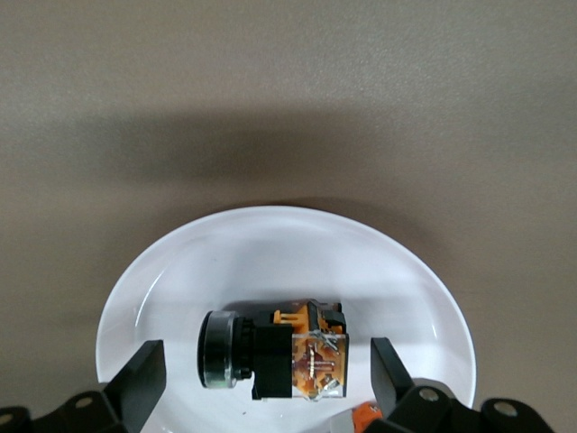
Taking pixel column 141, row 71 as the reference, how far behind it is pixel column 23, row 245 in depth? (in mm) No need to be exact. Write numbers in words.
twenty-seven millimetres

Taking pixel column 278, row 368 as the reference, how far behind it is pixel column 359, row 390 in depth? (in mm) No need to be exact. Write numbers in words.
thirty-five millimetres

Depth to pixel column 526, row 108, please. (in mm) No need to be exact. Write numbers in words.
one hundred forty-five millimetres

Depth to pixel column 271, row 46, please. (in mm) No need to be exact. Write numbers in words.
one hundred forty-five millimetres

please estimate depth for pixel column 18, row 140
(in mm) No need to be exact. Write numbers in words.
one hundred sixty-two millimetres

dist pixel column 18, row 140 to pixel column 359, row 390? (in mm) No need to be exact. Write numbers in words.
two hundred eleven millimetres

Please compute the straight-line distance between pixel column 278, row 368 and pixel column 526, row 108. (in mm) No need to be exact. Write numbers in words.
one hundred fifty-four millimetres

